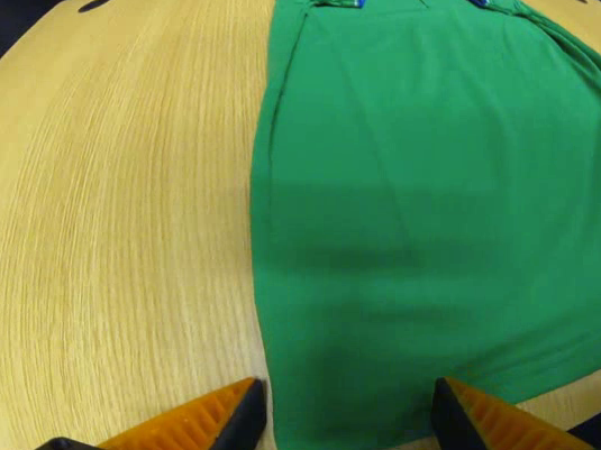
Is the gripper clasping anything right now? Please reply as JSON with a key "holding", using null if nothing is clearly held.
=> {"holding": null}
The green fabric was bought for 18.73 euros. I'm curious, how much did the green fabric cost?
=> 18.73 euros
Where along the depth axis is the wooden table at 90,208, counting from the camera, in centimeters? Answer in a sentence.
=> Its depth is about 17.9 cm.
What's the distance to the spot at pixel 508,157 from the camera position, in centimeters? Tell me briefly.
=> 17.6 cm.
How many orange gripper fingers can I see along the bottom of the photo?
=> Two fingers
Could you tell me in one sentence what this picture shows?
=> A green piece of fabric that looks like a garment lies spread out on a pale wood-grain surface, with orange and black gripper fingers at the bottom edge.
